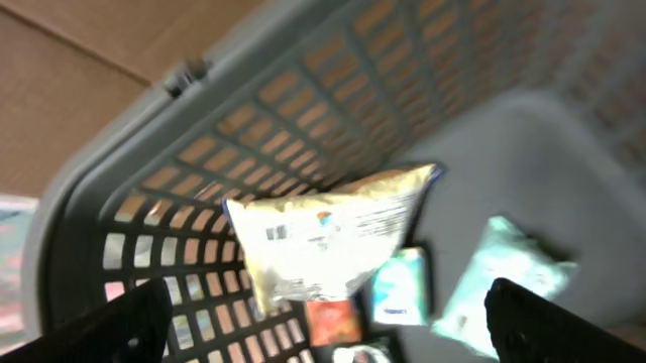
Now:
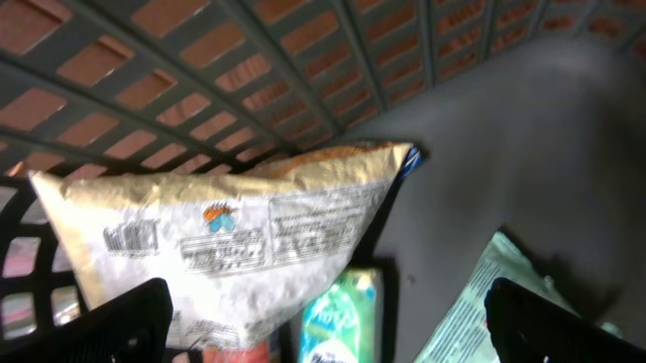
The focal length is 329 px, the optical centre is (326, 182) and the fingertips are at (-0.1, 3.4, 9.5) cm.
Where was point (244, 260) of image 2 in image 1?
[339, 242]
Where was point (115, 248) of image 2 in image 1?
[272, 238]
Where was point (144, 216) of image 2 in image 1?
[286, 219]
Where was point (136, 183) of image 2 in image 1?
[278, 201]
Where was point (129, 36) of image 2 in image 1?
[274, 117]
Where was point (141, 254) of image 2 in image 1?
[285, 241]
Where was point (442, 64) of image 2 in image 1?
[446, 113]
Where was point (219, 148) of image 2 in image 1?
[314, 179]
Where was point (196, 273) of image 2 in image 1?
[313, 251]
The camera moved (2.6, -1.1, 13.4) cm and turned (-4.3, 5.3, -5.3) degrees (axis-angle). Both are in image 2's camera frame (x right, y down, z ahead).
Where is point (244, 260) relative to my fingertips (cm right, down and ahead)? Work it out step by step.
Match in image 1: (339, 242)
Lens distortion: small
Corrected for the turn = (339, 242) rotated by (4.3, -5.3, 5.3) degrees = (304, 216)
Parallax in x = 304 - 244 = 60 px
Pixels from centre = 304 - 326 = -22 px
Depth = (focal length × move right - pixels from centre × move ahead) / parallax = (329 × 2.6 - (-22) × 13.4) / 60 = (855.4 - (-294.8)) / 60 = 1150.2 / 60 = 19.2 cm
Right of the camera = (x - centre x) × depth / focal length = (244 - 326) × 19.2 / 329 = -4.8 cm
Down from the camera = (y - centre y) × depth / focal length = (260 - 182) × 19.2 / 329 = 4.6 cm
From the fingertips = (right, down, depth) - fingertips = (-4.8, 4.6, 19.2) - (-0.1, 3.4, 9.5) = (-4.7, 1.2, 9.7) cm
If I closed now, would that point be between the fingertips? no
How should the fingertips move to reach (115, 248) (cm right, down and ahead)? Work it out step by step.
Match in image 1: (272, 238)
Lens distortion: small
Corrected for the turn = (272, 238) rotated by (4.3, -5.3, 5.3) degrees = (237, 207)
Parallax in x = 237 - 115 = 122 px
Pixels from centre = 237 - 326 = -89 px
Depth = (focal length × move right - pixels from centre × move ahead) / parallax = (329 × 2.6 - (-89) × 13.4) / 122 = (855.4 - (-1192.6)) / 122 = 2048 / 122 = 16.8 cm
Right of the camera = (x - centre x) × depth / focal length = (115 - 326) × 16.8 / 329 = -10.8 cm
Down from the camera = (y - centre y) × depth / focal length = (248 - 182) × 16.8 / 329 = 3.4 cm
From the fingertips = (right, down, depth) - fingertips = (-10.8, 3.4, 16.8) - (-0.1, 3.4, 9.5) = (-10.7, 0.0, 7.3) cm
If I closed now, would that point be between the fingertips? no
